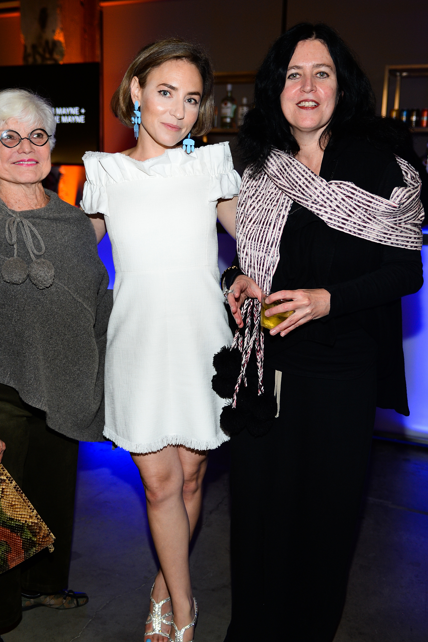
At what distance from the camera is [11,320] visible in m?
1.71

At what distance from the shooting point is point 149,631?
2.04 metres

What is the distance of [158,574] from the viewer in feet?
6.61

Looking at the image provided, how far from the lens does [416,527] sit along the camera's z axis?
2.86m

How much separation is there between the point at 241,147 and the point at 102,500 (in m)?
1.93

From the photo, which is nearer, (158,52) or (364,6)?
(158,52)

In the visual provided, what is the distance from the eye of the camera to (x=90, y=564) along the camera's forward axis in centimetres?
249

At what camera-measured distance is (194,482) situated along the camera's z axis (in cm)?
194

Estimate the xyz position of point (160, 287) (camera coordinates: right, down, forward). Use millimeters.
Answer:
(-147, -92, 1686)

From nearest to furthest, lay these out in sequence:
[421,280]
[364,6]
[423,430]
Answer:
[421,280] < [423,430] < [364,6]

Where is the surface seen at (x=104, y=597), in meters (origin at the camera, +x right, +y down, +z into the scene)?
(-0.41, 1.04, 2.29)

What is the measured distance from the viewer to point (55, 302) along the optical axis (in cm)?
175

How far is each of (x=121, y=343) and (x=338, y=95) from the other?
2.92 ft

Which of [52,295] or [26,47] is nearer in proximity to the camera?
[52,295]

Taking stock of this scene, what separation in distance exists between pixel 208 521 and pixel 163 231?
163 centimetres

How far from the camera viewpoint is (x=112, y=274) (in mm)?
4148

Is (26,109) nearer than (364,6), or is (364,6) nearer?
(26,109)

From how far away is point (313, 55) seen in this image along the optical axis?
1640 millimetres

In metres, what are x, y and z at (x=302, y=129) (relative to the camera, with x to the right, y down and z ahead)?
(0.24, -0.52, 1.70)

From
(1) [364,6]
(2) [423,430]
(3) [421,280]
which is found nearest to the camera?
(3) [421,280]

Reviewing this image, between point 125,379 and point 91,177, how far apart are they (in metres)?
0.58

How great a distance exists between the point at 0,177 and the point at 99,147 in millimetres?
4132

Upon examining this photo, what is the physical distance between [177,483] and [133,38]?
5888 mm
